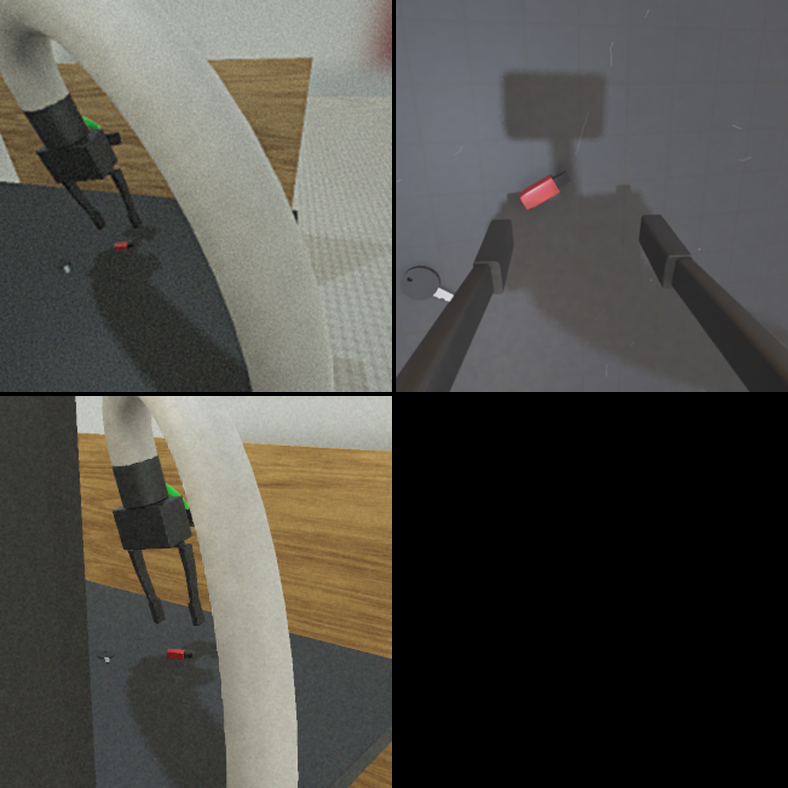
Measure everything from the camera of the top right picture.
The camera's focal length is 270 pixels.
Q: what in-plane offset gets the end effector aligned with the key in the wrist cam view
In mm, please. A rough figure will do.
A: 112 mm left; 67 mm down
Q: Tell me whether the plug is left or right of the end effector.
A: left
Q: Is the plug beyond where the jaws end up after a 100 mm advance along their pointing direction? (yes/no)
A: no
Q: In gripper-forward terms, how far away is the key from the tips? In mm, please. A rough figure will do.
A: 33 mm
